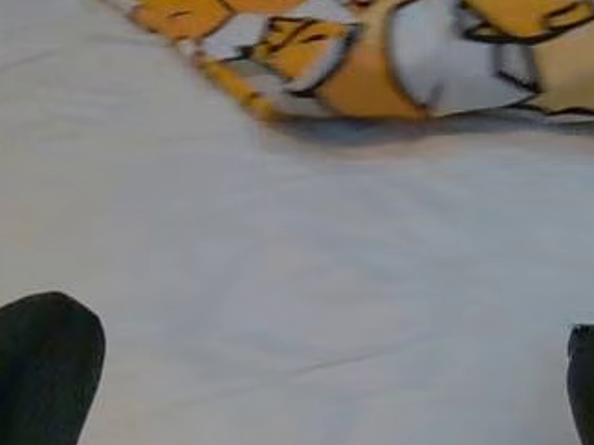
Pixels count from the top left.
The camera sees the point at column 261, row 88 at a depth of fifty-six centimetres.
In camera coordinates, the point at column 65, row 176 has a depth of fifty-two centimetres.
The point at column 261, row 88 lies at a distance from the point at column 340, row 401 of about twenty-nine centimetres.
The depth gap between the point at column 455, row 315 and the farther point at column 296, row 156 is thirteen centimetres.
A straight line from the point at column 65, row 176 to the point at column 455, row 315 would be twenty-nine centimetres long.
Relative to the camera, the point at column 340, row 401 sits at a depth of thirty-four centimetres.
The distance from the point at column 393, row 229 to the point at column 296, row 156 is ten centimetres.
